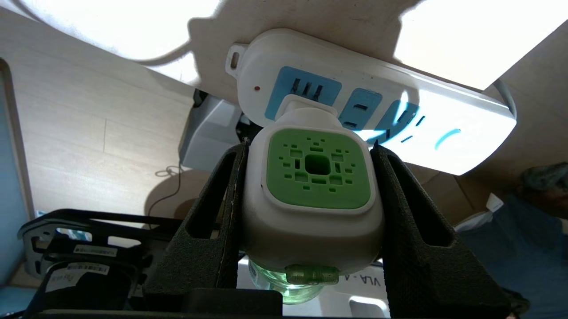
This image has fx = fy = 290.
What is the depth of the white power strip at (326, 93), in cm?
20.2
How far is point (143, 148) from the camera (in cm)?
124.4
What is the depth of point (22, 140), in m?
1.209
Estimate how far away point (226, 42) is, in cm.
18.7
